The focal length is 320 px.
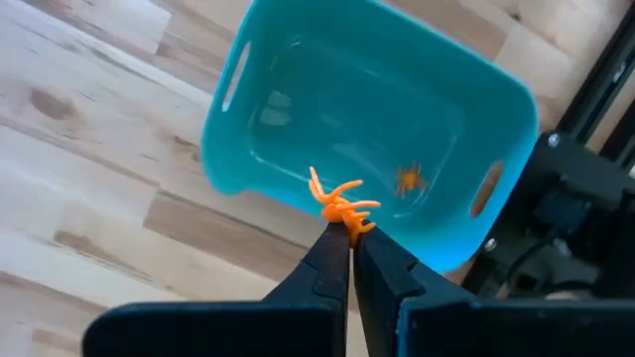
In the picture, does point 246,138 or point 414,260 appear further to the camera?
point 246,138

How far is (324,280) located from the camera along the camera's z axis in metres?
0.066

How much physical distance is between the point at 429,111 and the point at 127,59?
25.4cm

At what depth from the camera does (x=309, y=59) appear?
10.46 inches

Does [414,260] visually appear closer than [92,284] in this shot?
Yes

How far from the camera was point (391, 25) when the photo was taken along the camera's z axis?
0.676 feet

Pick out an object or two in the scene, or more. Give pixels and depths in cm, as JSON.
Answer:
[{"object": "teal bin", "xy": [372, 129], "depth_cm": 28.4}]

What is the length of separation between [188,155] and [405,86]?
196 millimetres

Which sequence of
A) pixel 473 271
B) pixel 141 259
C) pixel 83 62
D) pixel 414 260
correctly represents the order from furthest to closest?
pixel 473 271 > pixel 141 259 > pixel 83 62 > pixel 414 260

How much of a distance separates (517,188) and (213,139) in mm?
259

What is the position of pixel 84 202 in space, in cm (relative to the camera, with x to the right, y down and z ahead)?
(-20.7, 2.0, 27.7)

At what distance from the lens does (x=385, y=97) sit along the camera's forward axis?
0.278 metres

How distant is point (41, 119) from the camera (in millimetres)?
260

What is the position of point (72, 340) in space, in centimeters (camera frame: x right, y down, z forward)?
(-23.8, 15.4, 30.4)

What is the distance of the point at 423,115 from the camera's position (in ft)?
0.931

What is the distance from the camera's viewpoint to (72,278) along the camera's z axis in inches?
11.45

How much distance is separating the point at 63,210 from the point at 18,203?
36mm

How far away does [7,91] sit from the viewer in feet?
0.833
